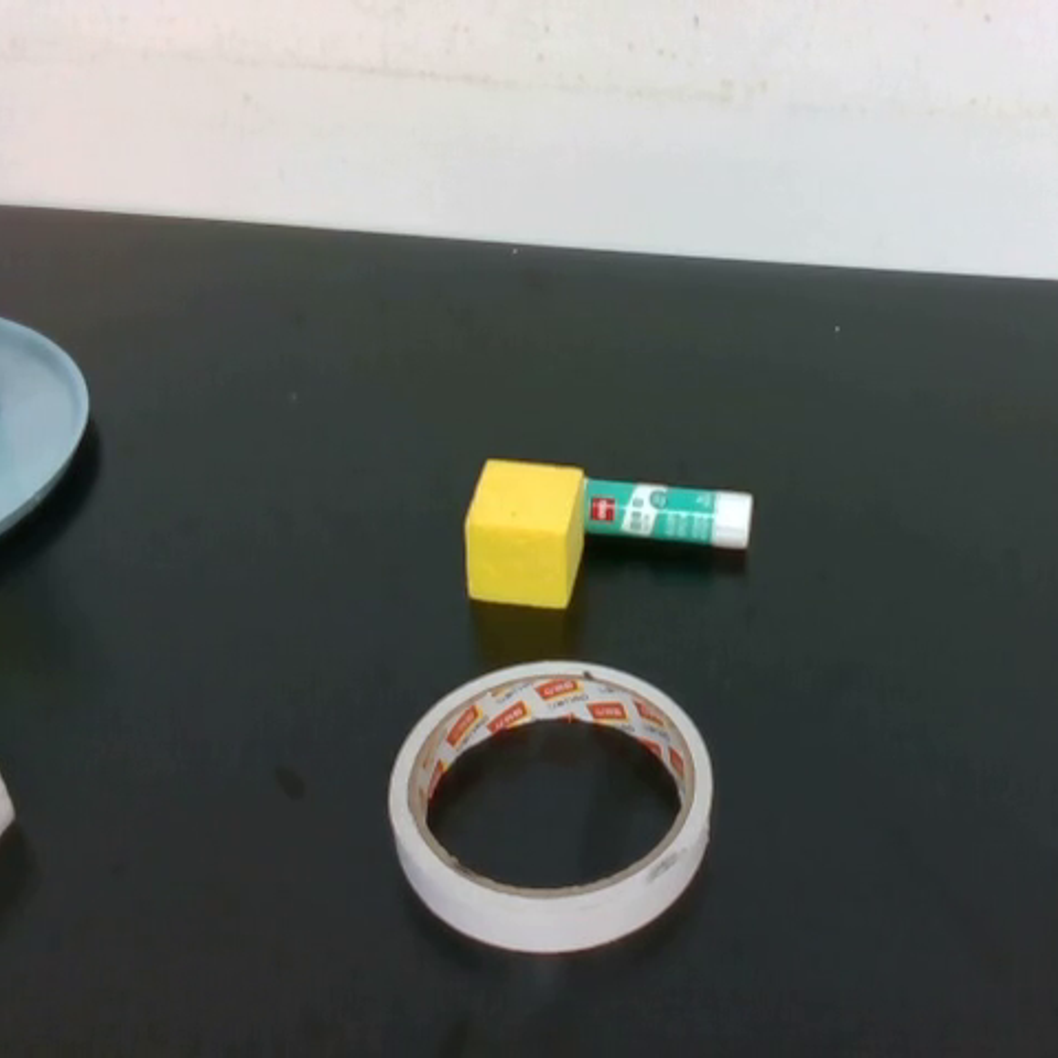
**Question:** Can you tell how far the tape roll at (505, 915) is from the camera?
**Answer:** ~0.376 m

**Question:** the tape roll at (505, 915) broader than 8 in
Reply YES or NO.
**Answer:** NO

